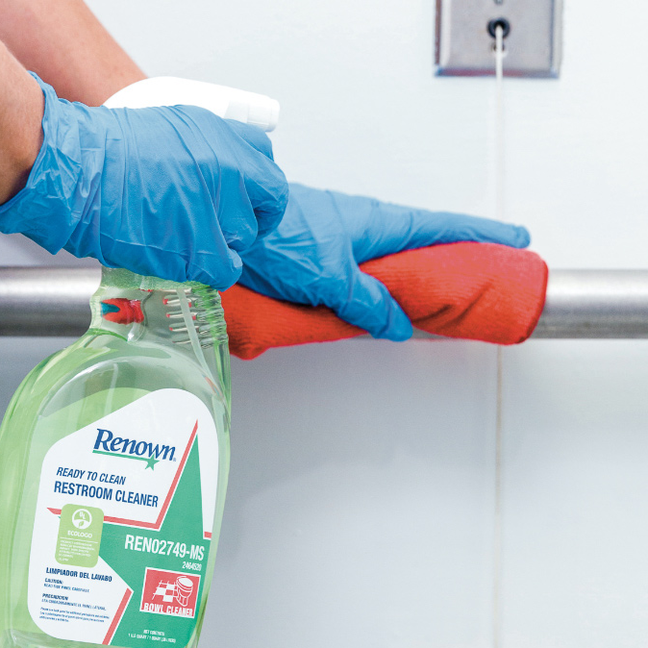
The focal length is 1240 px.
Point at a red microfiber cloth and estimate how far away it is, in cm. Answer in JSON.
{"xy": [420, 291], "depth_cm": 61.2}
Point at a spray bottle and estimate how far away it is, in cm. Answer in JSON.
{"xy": [112, 477], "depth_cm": 54.1}
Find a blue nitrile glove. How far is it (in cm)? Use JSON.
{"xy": [145, 190], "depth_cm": 53.0}
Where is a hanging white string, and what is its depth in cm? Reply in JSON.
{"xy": [495, 577], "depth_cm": 69.1}
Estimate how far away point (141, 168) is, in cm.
52.6
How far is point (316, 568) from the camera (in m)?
0.693
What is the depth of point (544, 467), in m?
0.684
